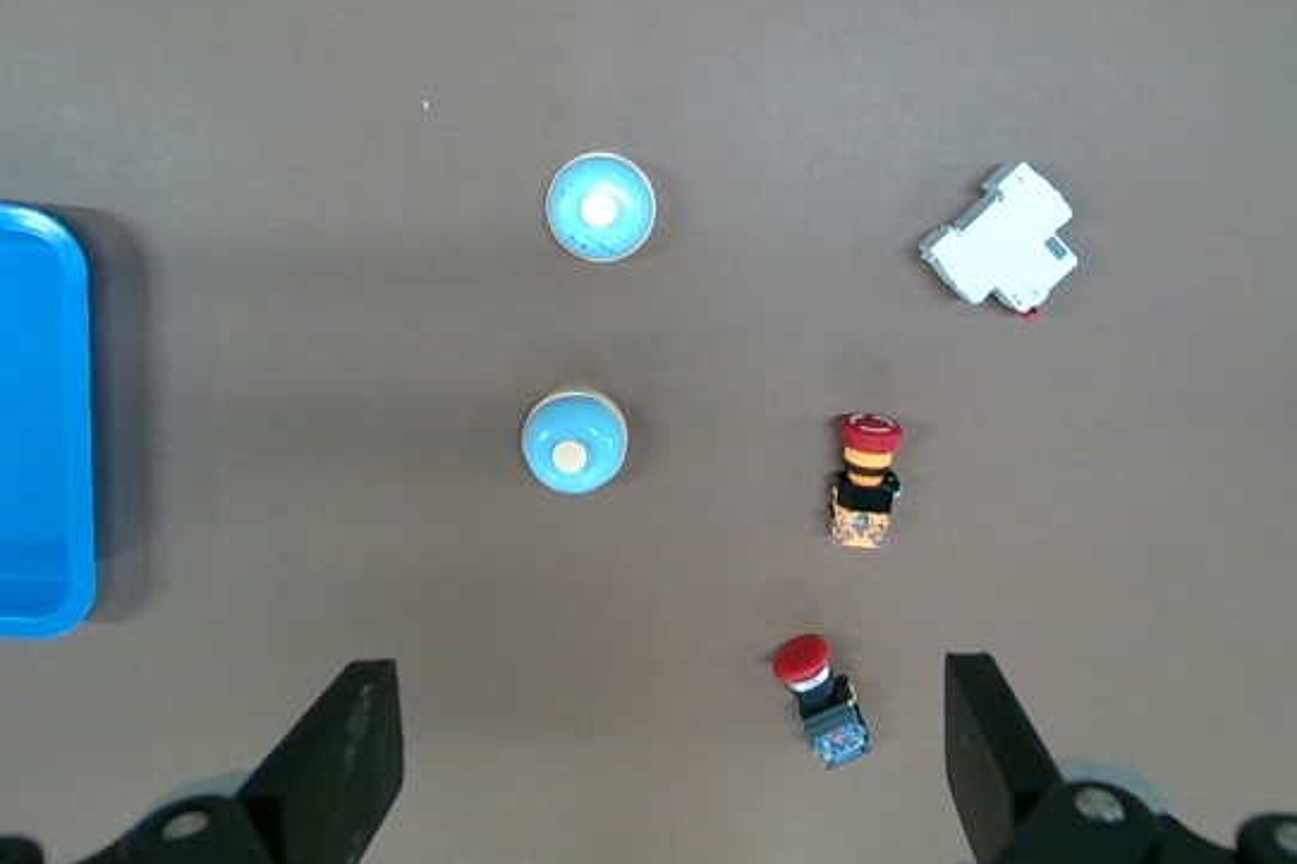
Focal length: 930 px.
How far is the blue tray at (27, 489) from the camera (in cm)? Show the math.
Physical span ≈ 26.2 cm
Edges: (28, 209), (28, 635)
Apparent span = 635 - 209 = 426 px
Depth = focal length · physical span / apparent span = 930 · 26.2 / 426 = 57.2 cm
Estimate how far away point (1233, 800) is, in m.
0.631
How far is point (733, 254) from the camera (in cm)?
56.2
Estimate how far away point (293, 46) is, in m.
0.536
